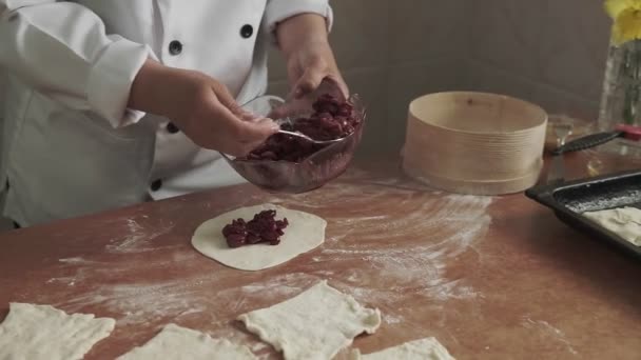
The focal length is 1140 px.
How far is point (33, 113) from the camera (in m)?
1.635
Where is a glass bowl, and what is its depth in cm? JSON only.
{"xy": [305, 167], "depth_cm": 143.9}
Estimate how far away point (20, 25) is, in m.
1.438
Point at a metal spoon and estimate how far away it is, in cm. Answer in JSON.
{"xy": [310, 139], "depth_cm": 144.0}
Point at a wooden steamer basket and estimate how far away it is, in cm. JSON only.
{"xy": [474, 142], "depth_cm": 159.3}
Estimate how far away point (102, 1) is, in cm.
151.7
